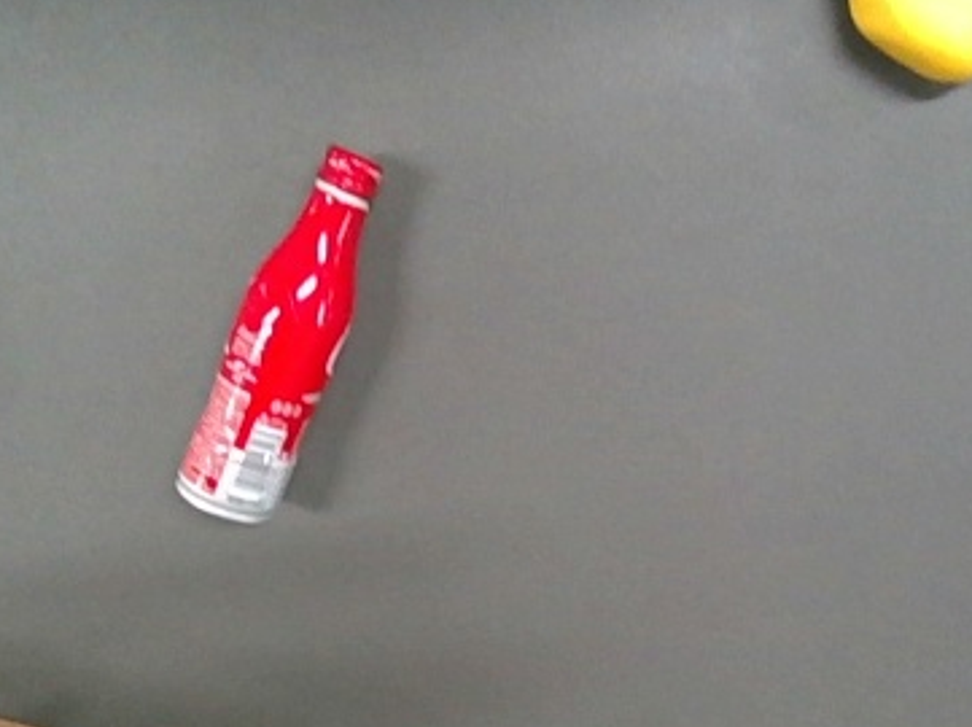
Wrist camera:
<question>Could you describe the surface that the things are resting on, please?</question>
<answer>They are resting on a plain, flat grey surface.</answer>
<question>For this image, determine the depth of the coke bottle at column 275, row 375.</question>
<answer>~19.6in</answer>
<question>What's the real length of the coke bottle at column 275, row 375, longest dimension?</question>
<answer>~7.4in</answer>
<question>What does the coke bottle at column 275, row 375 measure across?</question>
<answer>~2.0in</answer>
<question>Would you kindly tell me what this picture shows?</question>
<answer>The picture shows a shiny red bottle with white markings and a barcode lying on its side, and a smooth yellow object partly visible at the top right.</answer>
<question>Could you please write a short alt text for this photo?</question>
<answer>A red bottle with a red cap lies on a plain grey surface, with part of a yellow object in the corner.</answer>
